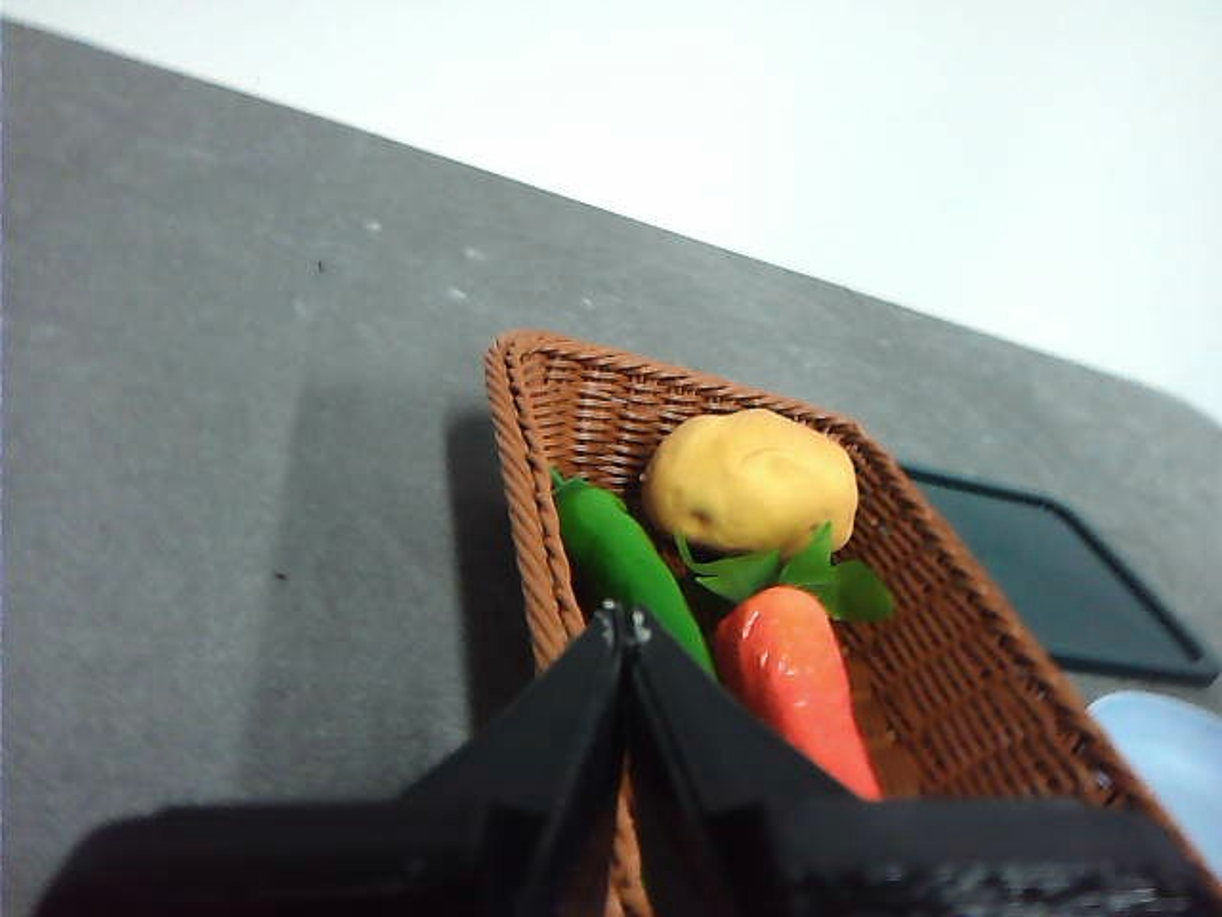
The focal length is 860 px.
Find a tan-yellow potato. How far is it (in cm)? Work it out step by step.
Pixel: (749, 478)
Opposite edges: (644, 474), (856, 487)
Size in the image = sqrt((856 - 644)**2 + (487 - 474)**2) = 212 px
True size ~ 8.9 cm
Distance from the camera = focal length * true size / size in the image = 860 * 8.9 / 212 = 36.1 cm
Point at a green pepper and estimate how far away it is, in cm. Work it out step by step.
Pixel: (608, 545)
Opposite edges: (594, 596), (658, 555)
Size in the image = sqrt((658 - 594)**2 + (596 - 555)**2) = 76 px
True size ~ 2.6 cm
Distance from the camera = focal length * true size / size in the image = 860 * 2.6 / 76 = 29.4 cm
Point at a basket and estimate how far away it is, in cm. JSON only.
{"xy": [965, 705], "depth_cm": 31.4}
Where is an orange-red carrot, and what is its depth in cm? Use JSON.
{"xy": [774, 644], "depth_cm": 28.1}
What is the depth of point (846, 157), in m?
0.810
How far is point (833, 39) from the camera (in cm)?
74.2
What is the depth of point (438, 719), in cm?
26.4
